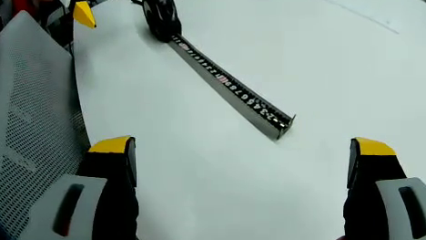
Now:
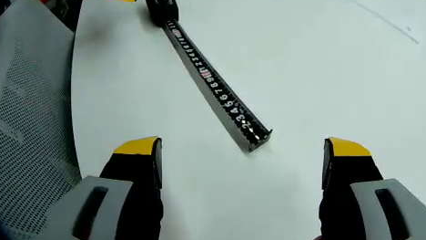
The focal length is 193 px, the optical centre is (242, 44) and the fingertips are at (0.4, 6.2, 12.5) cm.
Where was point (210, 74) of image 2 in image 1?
[227, 79]
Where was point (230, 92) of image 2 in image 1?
[249, 92]
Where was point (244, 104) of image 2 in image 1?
[264, 100]
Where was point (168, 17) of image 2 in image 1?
[173, 32]
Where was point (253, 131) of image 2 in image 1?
[278, 120]
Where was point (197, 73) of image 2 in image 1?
[215, 79]
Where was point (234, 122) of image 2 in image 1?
[260, 116]
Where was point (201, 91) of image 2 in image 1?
[220, 94]
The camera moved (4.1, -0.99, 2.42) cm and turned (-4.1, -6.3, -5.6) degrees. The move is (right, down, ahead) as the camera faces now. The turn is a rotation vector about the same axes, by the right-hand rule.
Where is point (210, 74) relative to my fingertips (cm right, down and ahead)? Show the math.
Match in image 1: (227, 79)
Lens distortion: small
Without the rotation = (227, 79) rotated by (4.1, 6.3, 5.6) degrees = (246, 64)
Shift in x = 246 - 210 = 36 px
Pixels from centre = 246 - 242 = 4 px
Depth = (focal length * move right - pixels from centre * move ahead) / shift = (193 * 4.1 - 4 * 2.42) / 36 = (791.3 - 9.68) / 36 = 781.62 / 36 = 21.7 cm
Right of the camera = (x - centre x) * depth / focal length = (210 - 242) * 21.7 / 193 = -3.6 cm
Down from the camera = (y - centre y) * depth / focal length = (74 - 44) * 21.7 / 193 = 3.4 cm
From the fingertips = (right, down, depth) - fingertips = (-3.6, 3.4, 21.7) - (0.4, 6.2, 12.5) = (-4.0, -2.8, 9.2) cm
Would closing now pinch that exact spot? no
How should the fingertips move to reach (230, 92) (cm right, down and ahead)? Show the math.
Match in image 1: (249, 92)
Lens distortion: small
Without the rotation = (249, 92) rotated by (4.1, 6.3, 5.6) degrees = (266, 79)
Shift in x = 266 - 230 = 36 px
Pixels from centre = 266 - 242 = 24 px
Depth = (focal length * move right - pixels from centre * move ahead) / shift = (193 * 4.1 - 24 * 2.42) / 36 = (791.3 - 58.08) / 36 = 733.22 / 36 = 20.4 cm
Right of the camera = (x - centre x) * depth / focal length = (230 - 242) * 20.4 / 193 = -1.3 cm
Down from the camera = (y - centre y) * depth / focal length = (92 - 44) * 20.4 / 193 = 5.1 cm
From the fingertips = (right, down, depth) - fingertips = (-1.3, 5.1, 20.4) - (0.4, 6.2, 12.5) = (-1.7, -1.1, 7.9) cm
Would closing now pinch that exact spot? no
